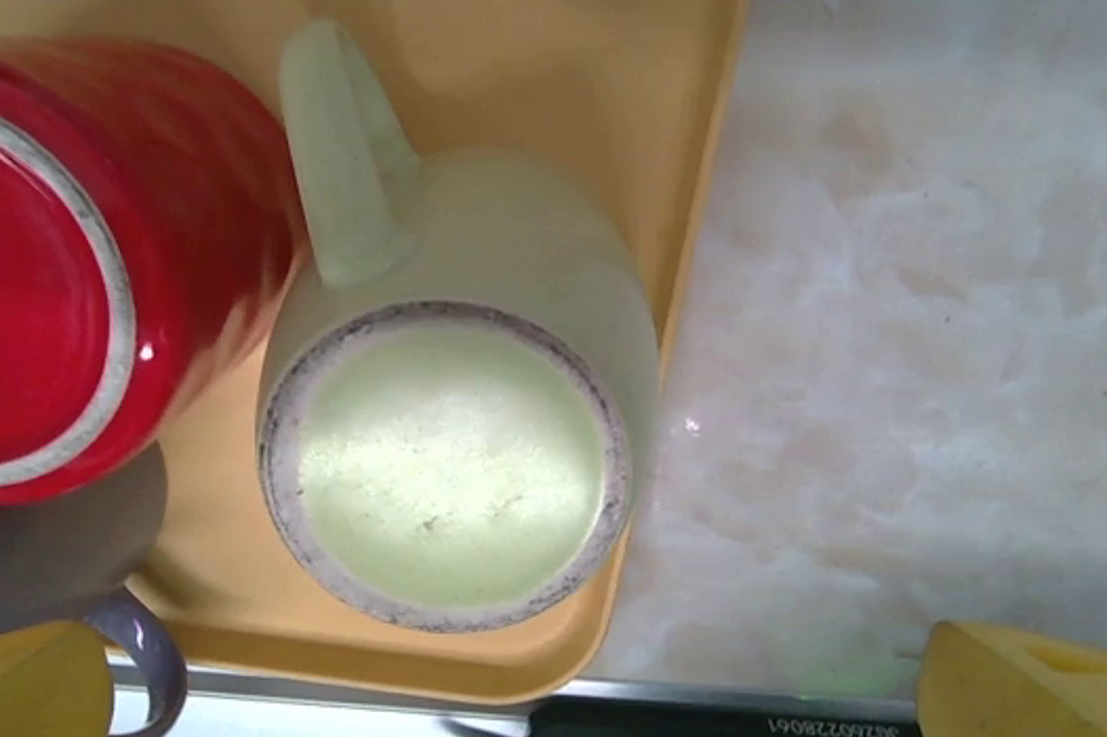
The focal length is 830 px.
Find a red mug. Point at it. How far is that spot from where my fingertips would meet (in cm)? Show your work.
Where the fingertips would meet: pixel (515, 663), depth ≈ 9.3 cm
Red mug: pixel (72, 215), depth ≈ 13.2 cm
Forward = object depth - fingertip depth = 13.2 - 9.3 = 3.9 cm
Right of the fingertips ≈ -7.1 cm
Down from the fingertips ≈ -5.7 cm
Total distance = √(forward² + right² + down²) = √(3.9² + (-7.1)² + (-5.7)²) = 9.9 cm
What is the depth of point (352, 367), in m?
0.12
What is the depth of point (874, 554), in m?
0.25
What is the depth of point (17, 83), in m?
0.13
